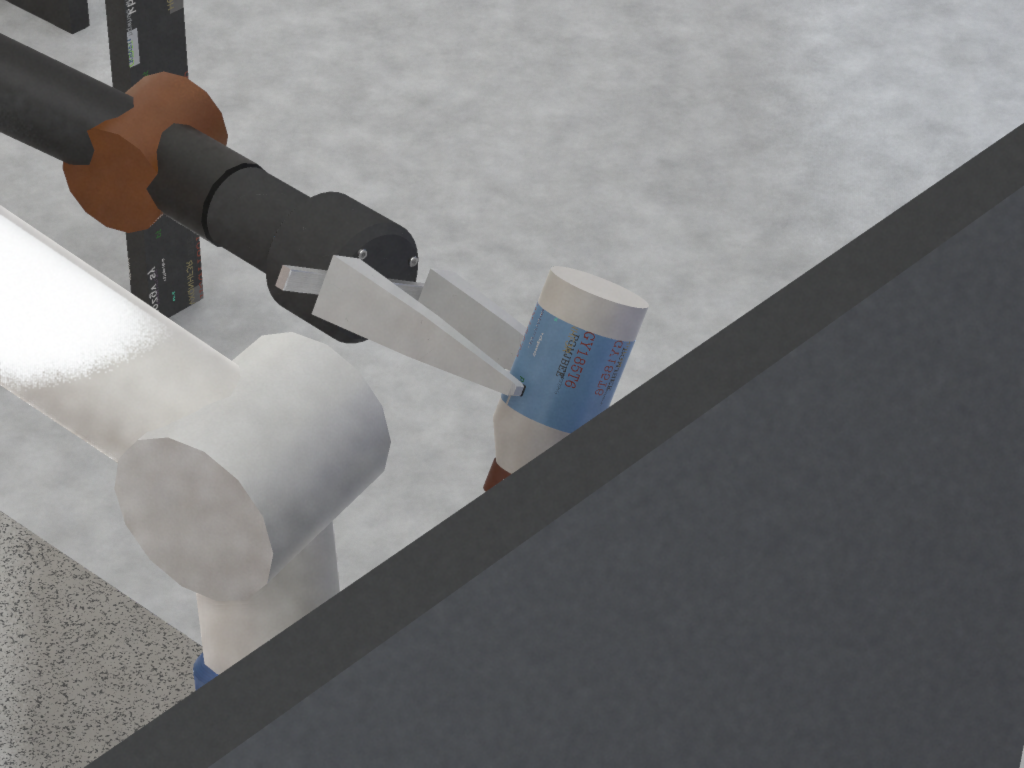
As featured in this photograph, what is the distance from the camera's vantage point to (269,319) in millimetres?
3007

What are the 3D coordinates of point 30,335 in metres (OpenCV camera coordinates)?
(-0.161, -0.016, 0.851)

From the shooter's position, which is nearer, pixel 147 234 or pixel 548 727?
pixel 548 727

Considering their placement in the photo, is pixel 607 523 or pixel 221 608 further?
pixel 221 608

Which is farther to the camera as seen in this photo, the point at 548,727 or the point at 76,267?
the point at 76,267

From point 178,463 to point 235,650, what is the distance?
75 millimetres

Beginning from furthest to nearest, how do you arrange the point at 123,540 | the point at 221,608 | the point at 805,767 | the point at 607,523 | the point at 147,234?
the point at 147,234 > the point at 123,540 > the point at 221,608 > the point at 805,767 > the point at 607,523

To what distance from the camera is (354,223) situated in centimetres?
112.5

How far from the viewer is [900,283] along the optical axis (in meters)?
0.722

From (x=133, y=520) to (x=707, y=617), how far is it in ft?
0.815

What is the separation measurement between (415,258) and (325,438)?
0.287 metres

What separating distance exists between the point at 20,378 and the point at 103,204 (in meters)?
0.375

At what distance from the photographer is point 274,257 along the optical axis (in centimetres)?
113.6

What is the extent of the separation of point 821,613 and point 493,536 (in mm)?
183

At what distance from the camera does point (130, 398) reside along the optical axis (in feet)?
2.809

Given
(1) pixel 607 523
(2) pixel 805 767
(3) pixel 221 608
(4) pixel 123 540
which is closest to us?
(1) pixel 607 523

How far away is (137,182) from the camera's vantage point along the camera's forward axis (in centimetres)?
120.6

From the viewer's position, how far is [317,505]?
0.866 meters

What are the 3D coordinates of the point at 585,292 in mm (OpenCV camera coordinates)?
(30, -37, 1038)

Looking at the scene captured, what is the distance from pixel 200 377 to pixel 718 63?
2719 millimetres

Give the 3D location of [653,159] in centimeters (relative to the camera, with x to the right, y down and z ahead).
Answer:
(18.4, -29.2, 331.1)

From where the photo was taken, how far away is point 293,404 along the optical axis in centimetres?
86.8

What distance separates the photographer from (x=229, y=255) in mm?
3115
